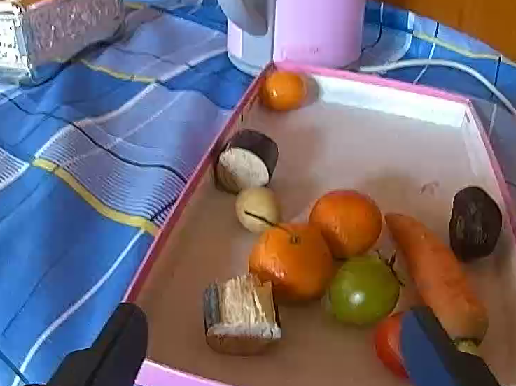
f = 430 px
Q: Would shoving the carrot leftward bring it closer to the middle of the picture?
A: yes
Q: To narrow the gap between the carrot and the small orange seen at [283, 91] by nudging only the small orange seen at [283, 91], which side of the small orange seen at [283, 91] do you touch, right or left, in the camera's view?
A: left
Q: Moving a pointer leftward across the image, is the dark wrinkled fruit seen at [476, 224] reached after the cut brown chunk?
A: no
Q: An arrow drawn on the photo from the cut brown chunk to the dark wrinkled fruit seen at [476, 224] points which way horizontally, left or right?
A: right
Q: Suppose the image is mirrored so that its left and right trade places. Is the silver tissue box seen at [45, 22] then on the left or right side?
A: right
